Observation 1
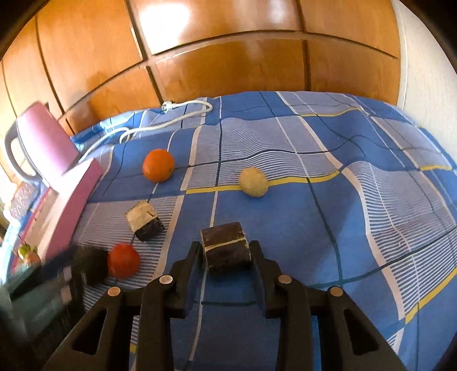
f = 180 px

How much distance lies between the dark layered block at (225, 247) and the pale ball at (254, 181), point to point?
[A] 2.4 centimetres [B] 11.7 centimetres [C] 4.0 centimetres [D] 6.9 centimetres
D
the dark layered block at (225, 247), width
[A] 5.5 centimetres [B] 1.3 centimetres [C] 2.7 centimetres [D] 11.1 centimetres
C
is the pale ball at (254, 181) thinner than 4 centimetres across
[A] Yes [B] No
A
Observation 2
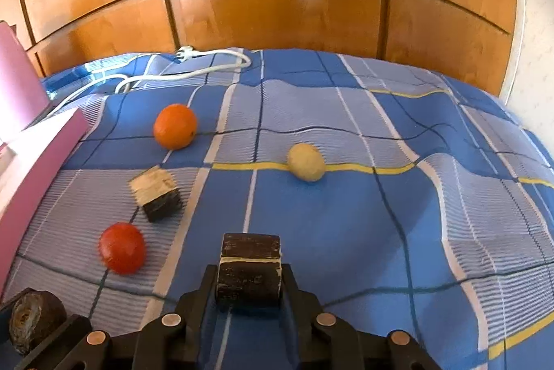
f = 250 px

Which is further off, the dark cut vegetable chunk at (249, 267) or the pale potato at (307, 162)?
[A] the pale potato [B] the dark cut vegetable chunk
A
